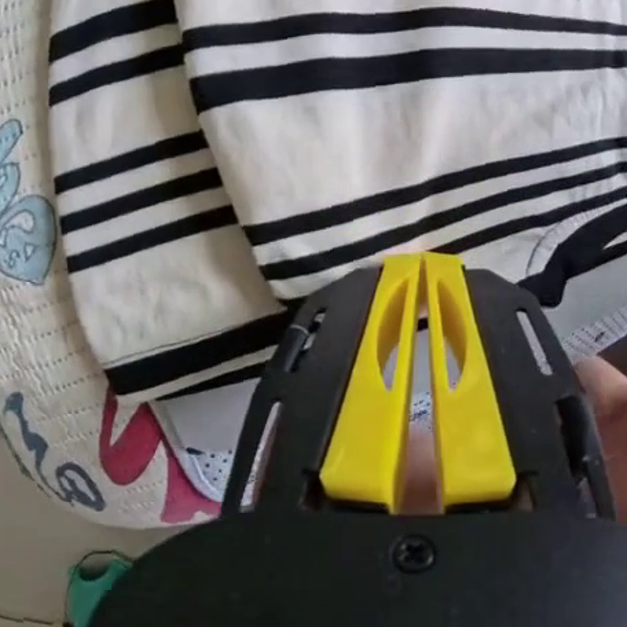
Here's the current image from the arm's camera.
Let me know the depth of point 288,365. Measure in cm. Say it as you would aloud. Nine centimetres
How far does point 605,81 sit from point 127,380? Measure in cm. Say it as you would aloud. Twenty-seven centimetres
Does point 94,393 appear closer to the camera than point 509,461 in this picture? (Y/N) N
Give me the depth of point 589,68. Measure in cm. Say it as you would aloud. Thirteen centimetres
